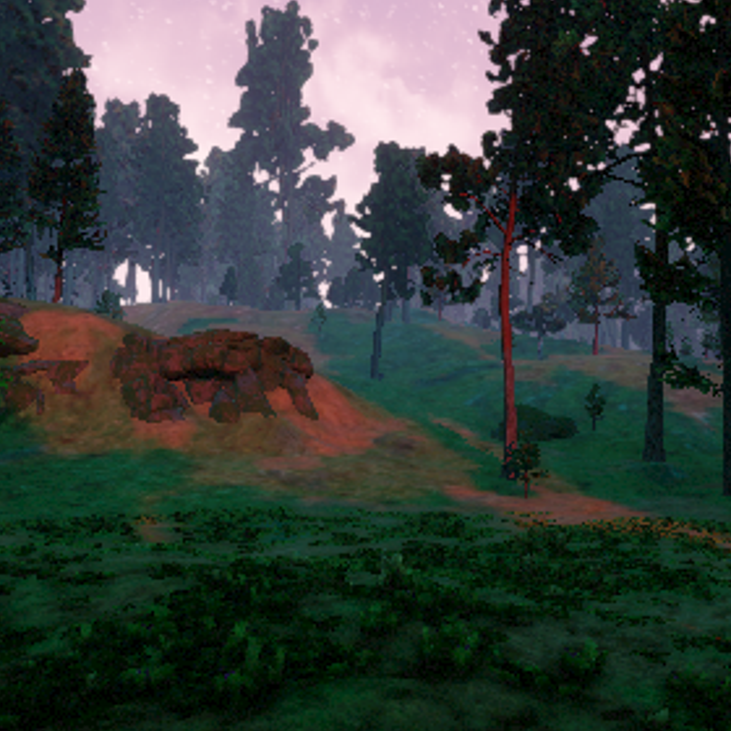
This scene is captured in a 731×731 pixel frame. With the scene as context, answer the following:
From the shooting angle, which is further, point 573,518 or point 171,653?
point 573,518

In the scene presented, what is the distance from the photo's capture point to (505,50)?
49.1 metres

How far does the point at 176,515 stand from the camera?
37.9m

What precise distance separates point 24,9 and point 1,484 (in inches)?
2362

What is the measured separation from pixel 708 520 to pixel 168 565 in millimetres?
26887

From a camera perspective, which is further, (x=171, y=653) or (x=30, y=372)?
(x=30, y=372)

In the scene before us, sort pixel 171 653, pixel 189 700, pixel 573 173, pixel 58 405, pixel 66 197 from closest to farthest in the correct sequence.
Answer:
pixel 189 700 < pixel 171 653 < pixel 573 173 < pixel 58 405 < pixel 66 197

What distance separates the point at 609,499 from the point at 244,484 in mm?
18584

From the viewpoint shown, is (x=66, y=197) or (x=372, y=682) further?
(x=66, y=197)

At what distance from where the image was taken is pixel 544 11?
5010cm

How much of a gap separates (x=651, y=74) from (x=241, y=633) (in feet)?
174

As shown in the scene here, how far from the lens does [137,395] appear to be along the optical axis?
179 ft

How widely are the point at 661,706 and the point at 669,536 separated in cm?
2095

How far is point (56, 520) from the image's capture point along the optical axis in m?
36.7

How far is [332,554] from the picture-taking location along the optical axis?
94.7 feet

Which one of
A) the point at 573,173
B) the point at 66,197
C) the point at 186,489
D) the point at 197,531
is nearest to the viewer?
the point at 197,531

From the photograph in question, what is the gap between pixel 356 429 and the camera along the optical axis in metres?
57.6

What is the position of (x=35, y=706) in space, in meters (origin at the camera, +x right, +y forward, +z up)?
(-3.38, 9.62, -3.64)

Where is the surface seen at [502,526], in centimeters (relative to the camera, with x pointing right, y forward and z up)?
(595, 3482, -685)

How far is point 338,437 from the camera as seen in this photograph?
5569 centimetres

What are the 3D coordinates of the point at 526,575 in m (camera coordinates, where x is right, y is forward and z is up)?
(4.60, 22.95, -5.96)

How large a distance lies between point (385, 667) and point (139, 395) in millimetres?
46833

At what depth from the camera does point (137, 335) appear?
58.7m
